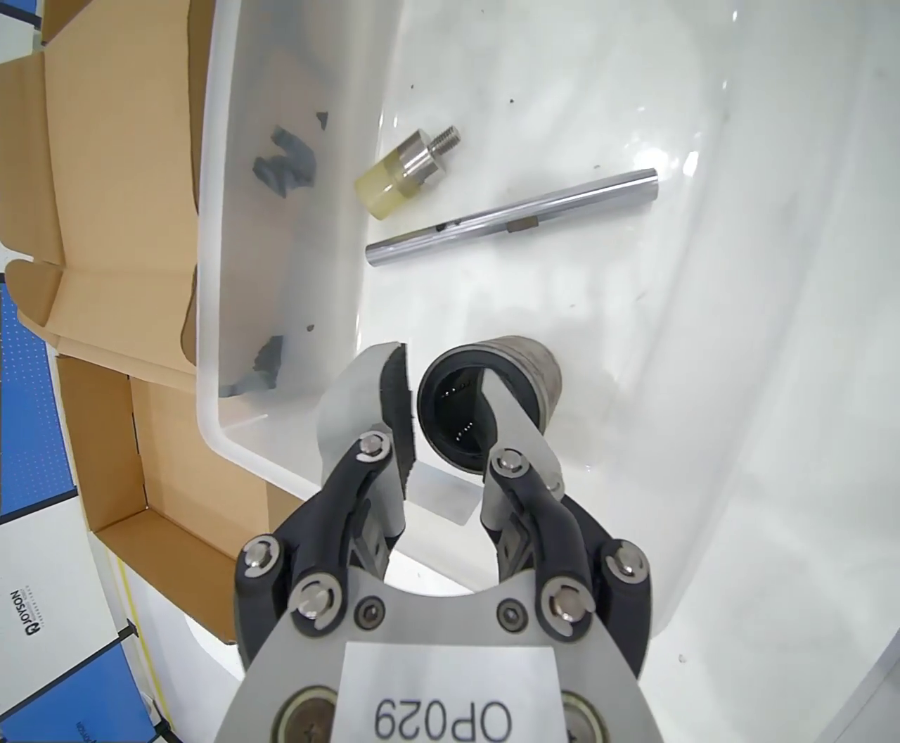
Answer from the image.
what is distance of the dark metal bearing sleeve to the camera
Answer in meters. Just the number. 0.124
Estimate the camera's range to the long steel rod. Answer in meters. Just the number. 0.169
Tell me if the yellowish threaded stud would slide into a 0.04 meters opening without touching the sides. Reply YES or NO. YES
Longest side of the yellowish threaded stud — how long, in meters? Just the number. 0.064
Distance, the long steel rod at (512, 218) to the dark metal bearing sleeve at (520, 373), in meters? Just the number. 0.092
